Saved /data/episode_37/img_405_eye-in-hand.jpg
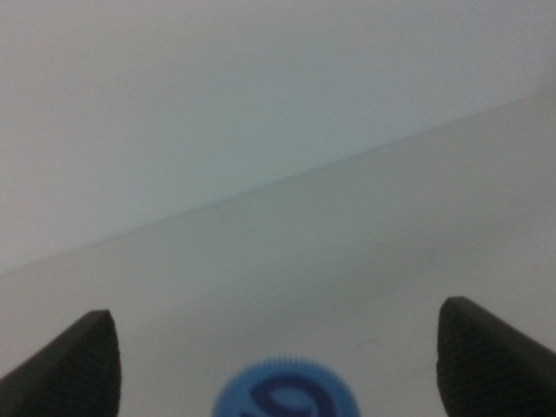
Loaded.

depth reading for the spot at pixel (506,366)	9.0 cm
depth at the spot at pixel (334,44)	48.7 cm
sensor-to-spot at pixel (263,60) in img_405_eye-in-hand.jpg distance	45.3 cm
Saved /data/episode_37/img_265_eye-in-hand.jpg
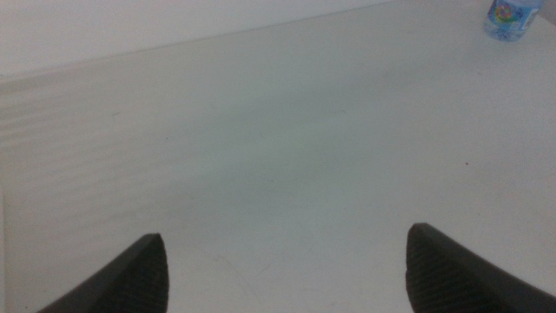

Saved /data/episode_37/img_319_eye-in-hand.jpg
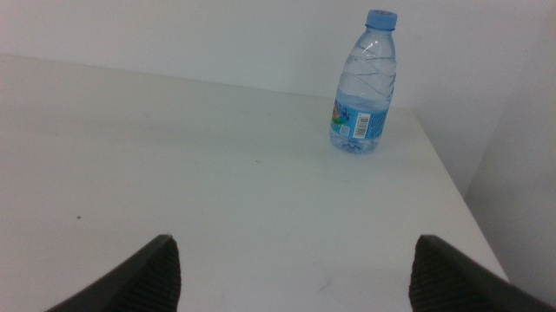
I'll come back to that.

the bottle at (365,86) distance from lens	44.8 cm
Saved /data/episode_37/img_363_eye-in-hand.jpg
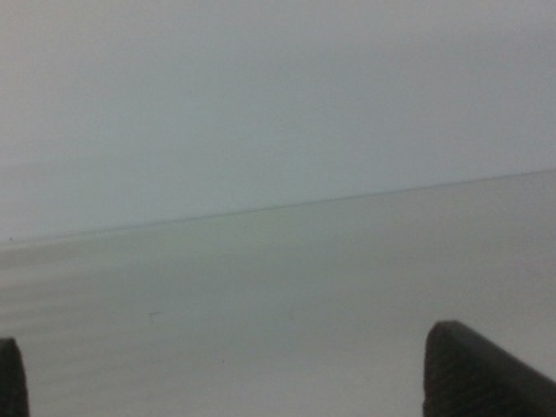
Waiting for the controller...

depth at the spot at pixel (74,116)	53.5 cm
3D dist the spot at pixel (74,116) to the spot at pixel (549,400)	50.0 cm
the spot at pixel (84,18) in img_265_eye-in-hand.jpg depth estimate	49.2 cm
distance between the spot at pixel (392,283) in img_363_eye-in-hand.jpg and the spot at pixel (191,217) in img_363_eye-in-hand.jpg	19.8 cm
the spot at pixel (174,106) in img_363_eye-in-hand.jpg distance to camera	55.1 cm
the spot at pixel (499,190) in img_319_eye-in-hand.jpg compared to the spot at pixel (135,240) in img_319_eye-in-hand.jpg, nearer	the spot at pixel (135,240) in img_319_eye-in-hand.jpg
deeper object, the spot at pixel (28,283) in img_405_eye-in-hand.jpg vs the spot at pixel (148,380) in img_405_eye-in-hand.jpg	the spot at pixel (28,283) in img_405_eye-in-hand.jpg
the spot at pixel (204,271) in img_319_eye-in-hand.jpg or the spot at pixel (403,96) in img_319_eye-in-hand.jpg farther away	the spot at pixel (403,96) in img_319_eye-in-hand.jpg
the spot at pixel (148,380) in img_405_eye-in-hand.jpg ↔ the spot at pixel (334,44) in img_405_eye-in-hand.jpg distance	33.0 cm
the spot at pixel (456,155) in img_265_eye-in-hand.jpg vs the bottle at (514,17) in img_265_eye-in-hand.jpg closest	the spot at pixel (456,155) in img_265_eye-in-hand.jpg
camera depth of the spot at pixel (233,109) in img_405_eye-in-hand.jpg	45.6 cm
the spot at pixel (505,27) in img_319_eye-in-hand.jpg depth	57.0 cm
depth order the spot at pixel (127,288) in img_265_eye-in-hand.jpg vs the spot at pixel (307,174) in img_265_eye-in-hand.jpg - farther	the spot at pixel (307,174) in img_265_eye-in-hand.jpg
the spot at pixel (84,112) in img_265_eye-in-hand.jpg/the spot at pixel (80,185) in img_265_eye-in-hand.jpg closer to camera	the spot at pixel (80,185) in img_265_eye-in-hand.jpg
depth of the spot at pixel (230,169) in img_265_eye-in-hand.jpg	44.2 cm
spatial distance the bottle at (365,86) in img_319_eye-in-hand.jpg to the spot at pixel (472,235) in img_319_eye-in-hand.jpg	19.1 cm
